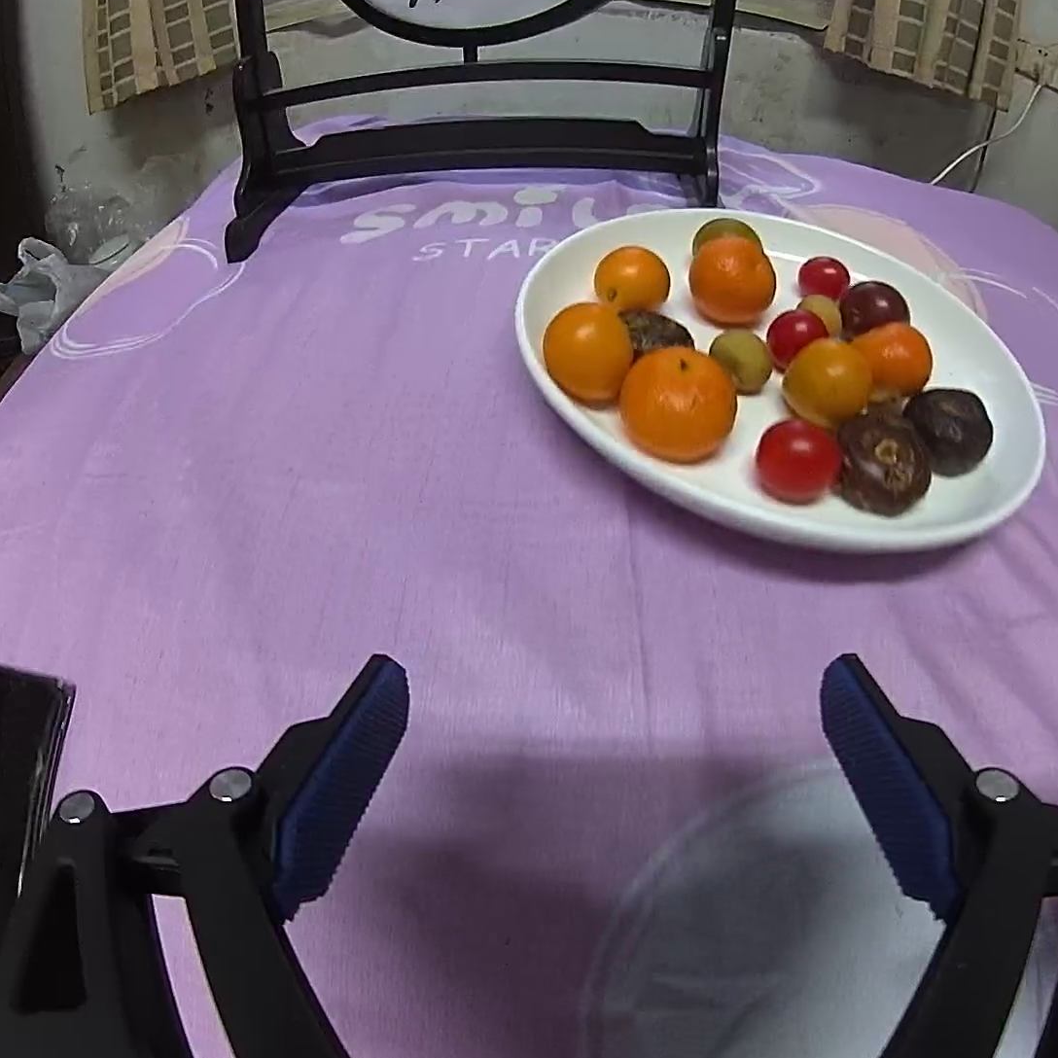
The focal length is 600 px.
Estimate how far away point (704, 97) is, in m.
0.340
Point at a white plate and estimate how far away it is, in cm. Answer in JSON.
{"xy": [1018, 457], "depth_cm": 21.9}
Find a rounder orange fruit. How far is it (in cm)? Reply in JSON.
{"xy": [678, 395], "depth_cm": 20.9}
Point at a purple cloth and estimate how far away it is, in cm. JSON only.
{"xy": [262, 475], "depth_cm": 21.5}
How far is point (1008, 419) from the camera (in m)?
0.243
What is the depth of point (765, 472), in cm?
20.9
